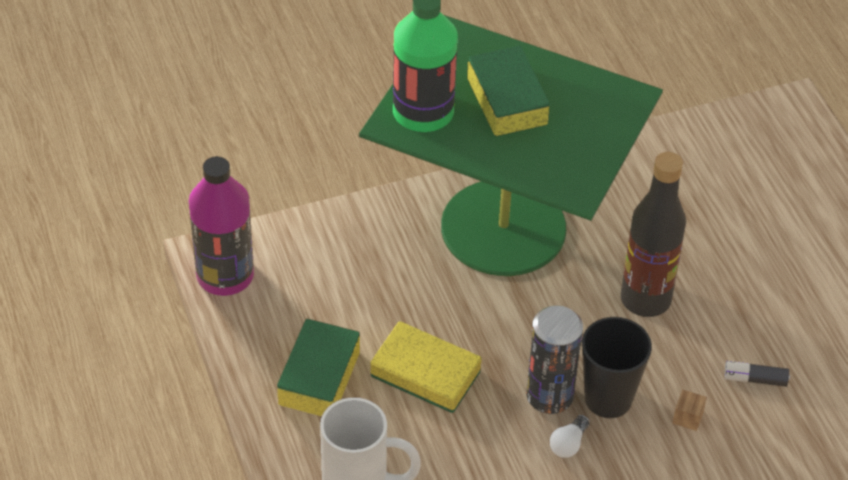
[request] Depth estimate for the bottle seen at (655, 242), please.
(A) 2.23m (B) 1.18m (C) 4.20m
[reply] A
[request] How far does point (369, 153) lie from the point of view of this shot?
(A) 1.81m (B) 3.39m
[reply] B
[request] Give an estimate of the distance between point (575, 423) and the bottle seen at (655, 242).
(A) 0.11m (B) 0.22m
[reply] B
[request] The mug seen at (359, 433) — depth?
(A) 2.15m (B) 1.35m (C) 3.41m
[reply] A
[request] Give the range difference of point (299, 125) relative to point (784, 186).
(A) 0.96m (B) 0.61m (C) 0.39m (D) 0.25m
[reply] A
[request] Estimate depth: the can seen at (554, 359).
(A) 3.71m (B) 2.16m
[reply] B
